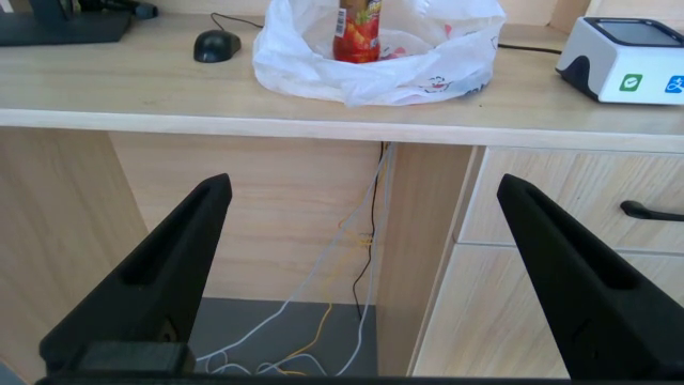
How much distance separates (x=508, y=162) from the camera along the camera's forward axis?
0.357m

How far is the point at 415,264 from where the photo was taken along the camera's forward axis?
62.6 cm

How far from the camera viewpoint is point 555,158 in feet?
1.161

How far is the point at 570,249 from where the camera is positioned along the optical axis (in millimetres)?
94

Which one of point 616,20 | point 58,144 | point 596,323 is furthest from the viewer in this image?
point 58,144

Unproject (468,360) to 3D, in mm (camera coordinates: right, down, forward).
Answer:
(217, 274, 592)

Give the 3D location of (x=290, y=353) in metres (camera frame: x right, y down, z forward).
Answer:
(-0.166, 0.505, 1.149)

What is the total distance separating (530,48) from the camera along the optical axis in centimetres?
56.8

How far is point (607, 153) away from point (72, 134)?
0.996 metres

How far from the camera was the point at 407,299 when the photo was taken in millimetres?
682

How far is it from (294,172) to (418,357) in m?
0.556

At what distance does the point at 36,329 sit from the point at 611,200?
1061 mm

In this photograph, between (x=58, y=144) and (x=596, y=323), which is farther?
(x=58, y=144)

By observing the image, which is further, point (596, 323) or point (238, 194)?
point (238, 194)

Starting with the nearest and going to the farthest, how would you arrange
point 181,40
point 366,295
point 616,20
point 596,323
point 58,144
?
point 596,323, point 616,20, point 181,40, point 58,144, point 366,295

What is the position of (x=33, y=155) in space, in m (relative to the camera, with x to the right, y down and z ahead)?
(-0.624, -0.089, 0.709)

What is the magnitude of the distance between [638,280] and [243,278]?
1260 millimetres

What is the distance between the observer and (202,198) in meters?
0.114

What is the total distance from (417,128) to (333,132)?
79 millimetres

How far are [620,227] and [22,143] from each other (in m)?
1.005

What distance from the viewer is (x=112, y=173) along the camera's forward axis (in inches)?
37.00

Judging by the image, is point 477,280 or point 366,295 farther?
point 366,295

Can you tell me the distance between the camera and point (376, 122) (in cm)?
33.3
